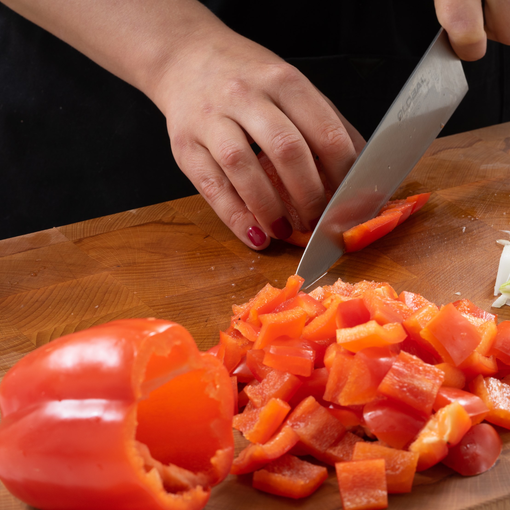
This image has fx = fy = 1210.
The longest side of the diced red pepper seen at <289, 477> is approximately 3.1 centimeters.
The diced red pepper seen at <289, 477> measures 1.7 centimeters across.
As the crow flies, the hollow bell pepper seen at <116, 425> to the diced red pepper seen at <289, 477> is 7.4 centimeters.
